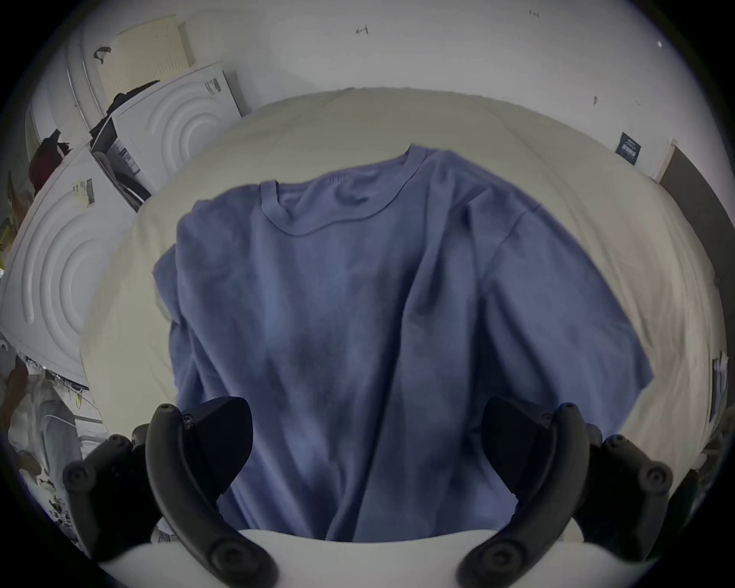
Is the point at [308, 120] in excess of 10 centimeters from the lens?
Yes.
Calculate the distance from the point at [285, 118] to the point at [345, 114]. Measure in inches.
Just about 5.1 inches.
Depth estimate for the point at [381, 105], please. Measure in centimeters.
The depth is 24.5 centimeters.
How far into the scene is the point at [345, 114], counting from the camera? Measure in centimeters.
That's 24.5 centimeters.
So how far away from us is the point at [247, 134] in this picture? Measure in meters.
The point at [247, 134] sits about 0.286 meters away.
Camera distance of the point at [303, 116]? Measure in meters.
Depth: 0.270 meters.
